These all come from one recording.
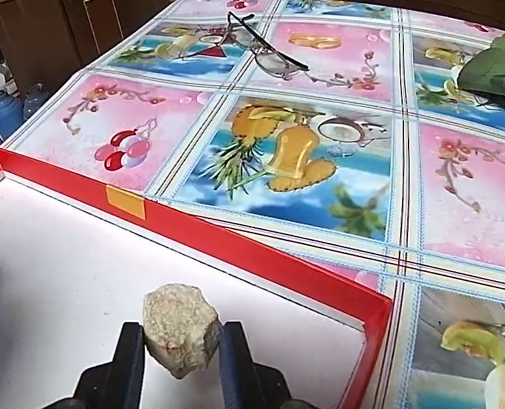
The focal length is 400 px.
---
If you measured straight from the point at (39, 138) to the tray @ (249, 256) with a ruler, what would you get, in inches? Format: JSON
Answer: {"answer_in": 7.9}
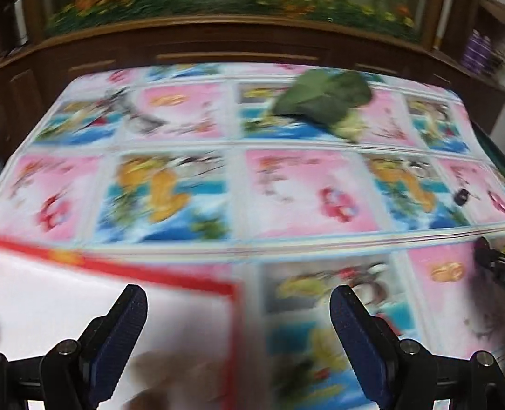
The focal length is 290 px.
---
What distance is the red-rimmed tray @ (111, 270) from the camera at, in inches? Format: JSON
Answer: {"answer_in": 7.0}
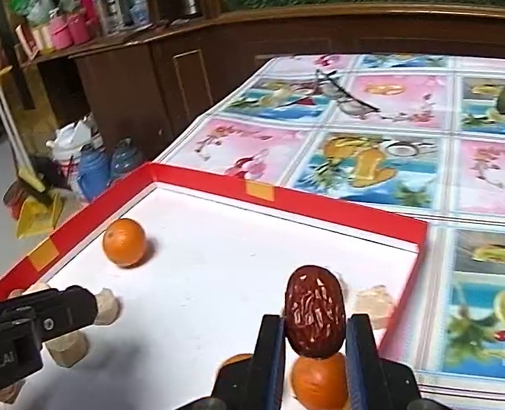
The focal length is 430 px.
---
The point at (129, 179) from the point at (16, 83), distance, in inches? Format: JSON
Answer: {"answer_in": 72.9}
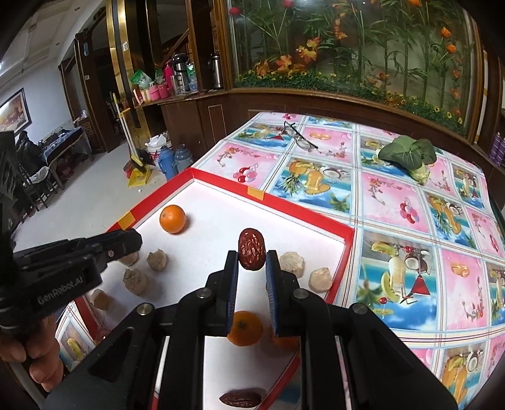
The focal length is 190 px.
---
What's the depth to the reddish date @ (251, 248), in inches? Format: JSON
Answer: {"answer_in": 4.6}
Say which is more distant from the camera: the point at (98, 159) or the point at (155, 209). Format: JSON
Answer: {"answer": "point at (98, 159)"}
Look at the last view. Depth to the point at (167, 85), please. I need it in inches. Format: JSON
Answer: {"answer_in": 52.8}
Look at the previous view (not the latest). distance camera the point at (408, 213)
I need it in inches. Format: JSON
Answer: {"answer_in": 12.2}
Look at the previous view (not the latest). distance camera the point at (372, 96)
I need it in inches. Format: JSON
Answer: {"answer_in": 19.6}
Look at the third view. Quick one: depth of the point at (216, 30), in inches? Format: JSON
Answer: {"answer_in": 54.2}
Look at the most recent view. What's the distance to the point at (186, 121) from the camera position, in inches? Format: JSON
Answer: {"answer_in": 50.8}
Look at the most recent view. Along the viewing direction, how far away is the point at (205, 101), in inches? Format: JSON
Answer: {"answer_in": 46.0}
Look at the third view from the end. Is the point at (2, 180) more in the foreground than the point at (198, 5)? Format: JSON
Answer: {"answer": true}
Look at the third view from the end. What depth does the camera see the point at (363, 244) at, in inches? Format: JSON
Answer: {"answer_in": 9.4}
